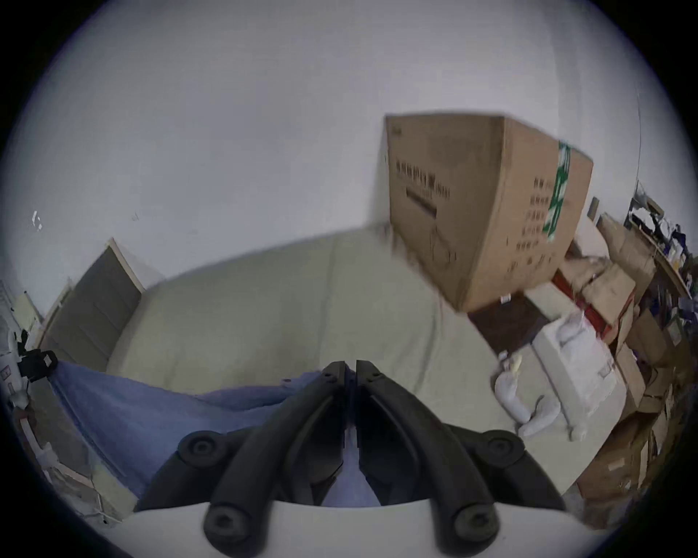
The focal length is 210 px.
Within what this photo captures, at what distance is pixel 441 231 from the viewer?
545mm

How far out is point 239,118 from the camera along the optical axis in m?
0.549

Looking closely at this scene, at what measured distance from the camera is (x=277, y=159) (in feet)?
2.290

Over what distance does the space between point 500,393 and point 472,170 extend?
0.491 meters

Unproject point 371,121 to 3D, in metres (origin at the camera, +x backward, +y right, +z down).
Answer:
(-0.670, 0.090, -0.635)

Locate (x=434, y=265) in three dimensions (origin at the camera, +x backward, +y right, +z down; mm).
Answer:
(-629, 275, -46)

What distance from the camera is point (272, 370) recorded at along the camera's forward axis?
1.523 ft

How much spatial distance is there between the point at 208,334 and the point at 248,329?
16.2 cm

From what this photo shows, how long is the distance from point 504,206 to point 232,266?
3.262ft

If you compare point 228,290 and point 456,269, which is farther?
point 228,290

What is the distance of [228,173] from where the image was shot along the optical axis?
673 mm

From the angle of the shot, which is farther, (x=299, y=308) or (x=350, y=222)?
(x=350, y=222)

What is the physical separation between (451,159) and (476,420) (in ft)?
1.949

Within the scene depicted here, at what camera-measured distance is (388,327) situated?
0.529 meters

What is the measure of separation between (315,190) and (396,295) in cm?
55.1

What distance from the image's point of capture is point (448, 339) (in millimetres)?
475

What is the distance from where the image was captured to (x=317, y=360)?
47.5 centimetres

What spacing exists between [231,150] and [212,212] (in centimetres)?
28.3

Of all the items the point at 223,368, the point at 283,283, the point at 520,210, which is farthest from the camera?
the point at 283,283

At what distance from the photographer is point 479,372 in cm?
39.4

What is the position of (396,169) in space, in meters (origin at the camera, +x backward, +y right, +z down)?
(-0.741, 0.189, -0.442)

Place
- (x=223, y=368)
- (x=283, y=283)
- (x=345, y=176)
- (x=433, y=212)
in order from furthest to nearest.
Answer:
(x=345, y=176) > (x=283, y=283) > (x=433, y=212) > (x=223, y=368)

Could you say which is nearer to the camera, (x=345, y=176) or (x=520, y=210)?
(x=520, y=210)
